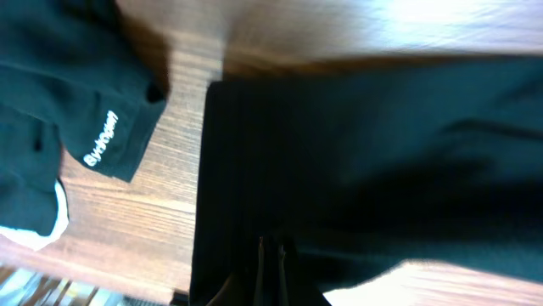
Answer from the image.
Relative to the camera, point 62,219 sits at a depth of 31.0 centimeters.
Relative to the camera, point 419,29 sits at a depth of 14.7 centimeters.
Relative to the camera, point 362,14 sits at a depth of 14.7 centimeters.
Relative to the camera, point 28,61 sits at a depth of 14.1 centimeters.
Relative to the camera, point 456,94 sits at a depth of 16.2 centimeters.
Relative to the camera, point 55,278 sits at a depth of 43.2 centimeters.
